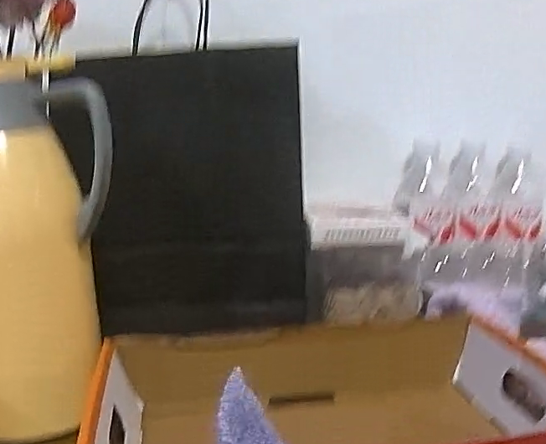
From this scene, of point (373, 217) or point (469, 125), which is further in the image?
point (469, 125)

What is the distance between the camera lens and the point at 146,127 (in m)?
0.609

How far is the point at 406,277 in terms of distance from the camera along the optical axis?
64.1cm

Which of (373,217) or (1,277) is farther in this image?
(373,217)

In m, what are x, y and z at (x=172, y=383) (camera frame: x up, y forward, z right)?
(-0.134, 0.510, -0.086)

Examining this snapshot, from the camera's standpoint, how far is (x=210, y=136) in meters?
0.613

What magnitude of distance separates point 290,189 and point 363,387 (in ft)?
0.673

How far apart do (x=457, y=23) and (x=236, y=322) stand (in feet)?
1.505

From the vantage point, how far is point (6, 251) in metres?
0.446

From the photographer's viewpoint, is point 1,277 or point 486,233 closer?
point 1,277

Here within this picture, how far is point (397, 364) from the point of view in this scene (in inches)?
21.31

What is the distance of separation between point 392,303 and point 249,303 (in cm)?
14.7

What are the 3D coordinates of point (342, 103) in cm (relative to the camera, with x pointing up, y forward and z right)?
(14.3, 73.5, 8.2)

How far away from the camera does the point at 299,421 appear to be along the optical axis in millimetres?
494

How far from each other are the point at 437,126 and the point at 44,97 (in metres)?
0.472

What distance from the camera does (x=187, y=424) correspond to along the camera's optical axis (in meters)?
0.492

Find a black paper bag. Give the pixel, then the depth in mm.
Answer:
[199, 181], 617 mm

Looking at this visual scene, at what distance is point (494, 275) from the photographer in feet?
2.419

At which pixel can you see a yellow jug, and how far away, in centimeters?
[15,265], 44.9 centimeters
